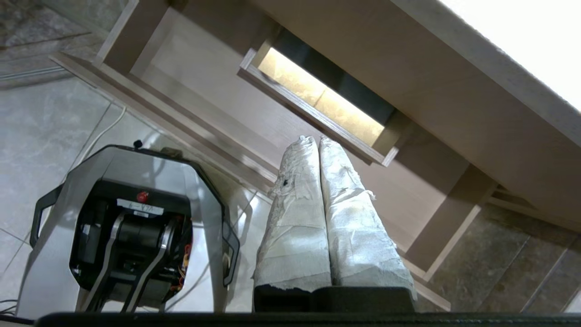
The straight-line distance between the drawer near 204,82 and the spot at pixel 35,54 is 0.576m.
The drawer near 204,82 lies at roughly 0.784m from the camera.
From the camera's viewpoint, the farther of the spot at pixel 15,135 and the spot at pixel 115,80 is the spot at pixel 15,135.
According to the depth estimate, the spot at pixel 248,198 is 1.052m from the camera.
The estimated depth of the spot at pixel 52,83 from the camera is 0.923m.
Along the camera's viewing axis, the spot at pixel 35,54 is 0.897m out.
